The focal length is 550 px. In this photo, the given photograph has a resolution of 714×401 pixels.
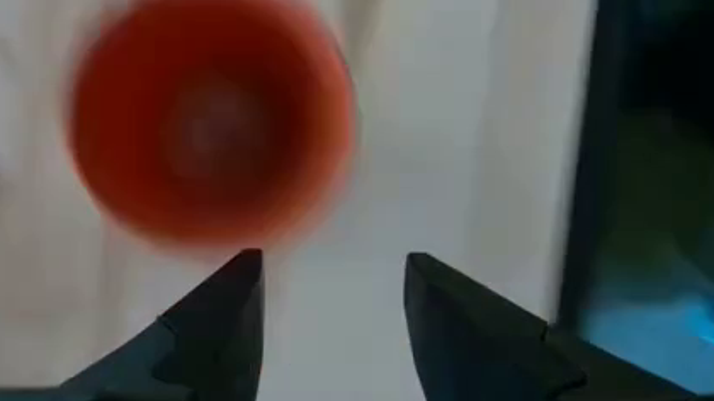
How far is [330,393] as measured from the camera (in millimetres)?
283

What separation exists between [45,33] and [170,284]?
130mm

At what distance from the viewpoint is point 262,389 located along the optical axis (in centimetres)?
27.3

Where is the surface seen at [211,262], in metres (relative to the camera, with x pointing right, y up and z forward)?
(-0.071, -0.030, 0.261)

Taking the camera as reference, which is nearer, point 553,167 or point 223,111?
point 223,111

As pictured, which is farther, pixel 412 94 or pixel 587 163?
pixel 587 163

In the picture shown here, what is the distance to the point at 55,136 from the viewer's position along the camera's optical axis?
9.34 inches

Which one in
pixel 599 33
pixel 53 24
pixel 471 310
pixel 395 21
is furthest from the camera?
pixel 599 33

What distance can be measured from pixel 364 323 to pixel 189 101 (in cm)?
14.1

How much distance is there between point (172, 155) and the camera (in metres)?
0.246

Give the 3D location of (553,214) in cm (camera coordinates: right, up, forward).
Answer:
(10.4, -0.8, 31.0)

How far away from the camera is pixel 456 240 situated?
0.296 metres

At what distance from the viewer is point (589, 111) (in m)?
0.309

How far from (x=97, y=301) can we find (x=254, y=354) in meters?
0.192

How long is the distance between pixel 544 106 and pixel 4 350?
0.967 feet

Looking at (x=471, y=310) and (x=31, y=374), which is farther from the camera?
(x=31, y=374)

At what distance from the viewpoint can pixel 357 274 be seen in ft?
0.925

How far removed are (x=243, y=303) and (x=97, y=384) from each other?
0.027 meters

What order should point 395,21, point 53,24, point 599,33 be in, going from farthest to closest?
point 599,33, point 395,21, point 53,24

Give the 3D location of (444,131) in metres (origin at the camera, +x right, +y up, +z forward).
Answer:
(0.044, 0.035, 0.289)

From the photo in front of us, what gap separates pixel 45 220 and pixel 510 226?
0.233m

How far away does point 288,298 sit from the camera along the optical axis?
0.895 feet

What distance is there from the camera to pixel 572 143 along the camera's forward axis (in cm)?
30.9
